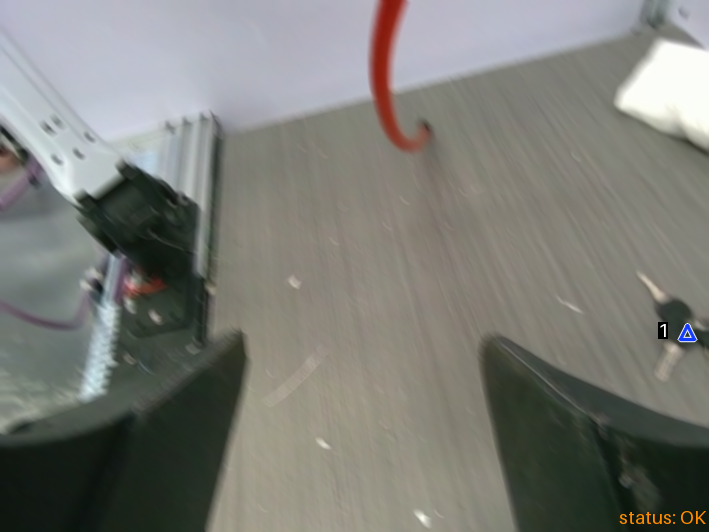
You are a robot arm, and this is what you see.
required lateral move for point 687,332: Right
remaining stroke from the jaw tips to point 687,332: 148 millimeters
